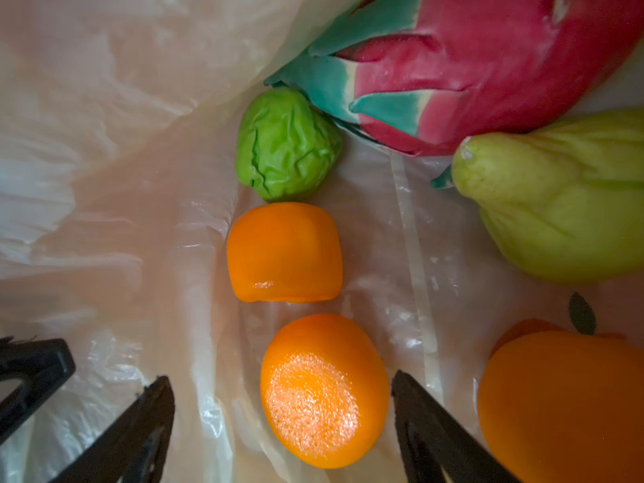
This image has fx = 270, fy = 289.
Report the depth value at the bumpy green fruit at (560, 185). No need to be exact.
4 inches
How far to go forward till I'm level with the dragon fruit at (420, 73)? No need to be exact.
3 inches
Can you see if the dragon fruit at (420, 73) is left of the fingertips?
no
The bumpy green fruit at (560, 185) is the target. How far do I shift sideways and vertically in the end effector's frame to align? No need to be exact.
right 4 inches and up 2 inches
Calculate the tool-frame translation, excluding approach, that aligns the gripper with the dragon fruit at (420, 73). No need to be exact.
right 2 inches and up 4 inches
